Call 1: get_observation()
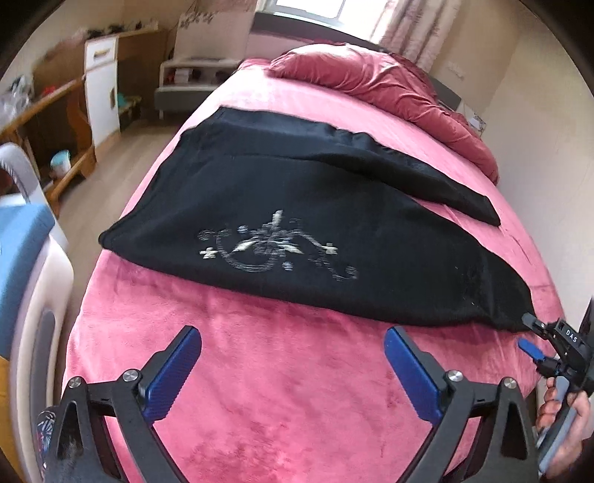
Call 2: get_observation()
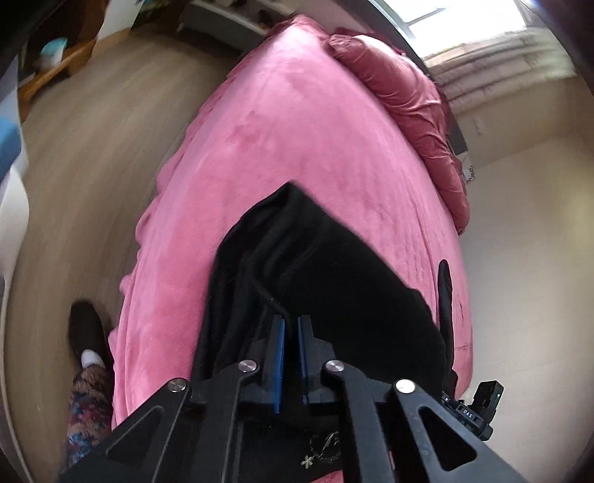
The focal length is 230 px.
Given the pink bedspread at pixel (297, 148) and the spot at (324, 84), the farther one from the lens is the spot at (324, 84).
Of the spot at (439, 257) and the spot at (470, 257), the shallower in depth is the spot at (439, 257).
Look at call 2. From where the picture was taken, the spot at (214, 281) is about 149 millimeters away.
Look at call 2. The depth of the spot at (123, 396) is 116 millimeters.
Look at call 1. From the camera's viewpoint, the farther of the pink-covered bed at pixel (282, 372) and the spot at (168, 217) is the spot at (168, 217).
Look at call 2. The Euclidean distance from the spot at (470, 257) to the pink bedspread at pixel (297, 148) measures 2285 millimeters.
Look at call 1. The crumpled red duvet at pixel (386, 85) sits 781 millimeters from the camera.
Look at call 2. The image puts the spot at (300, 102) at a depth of 311 millimeters.
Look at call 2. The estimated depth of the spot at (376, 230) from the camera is 325 millimeters.
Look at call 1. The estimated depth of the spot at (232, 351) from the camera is 164 millimeters.
